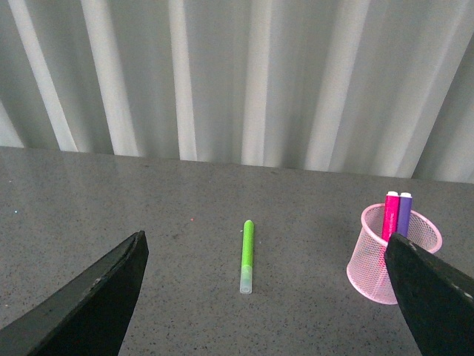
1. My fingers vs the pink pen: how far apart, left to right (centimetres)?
right by 17.5 cm
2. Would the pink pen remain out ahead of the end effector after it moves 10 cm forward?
yep
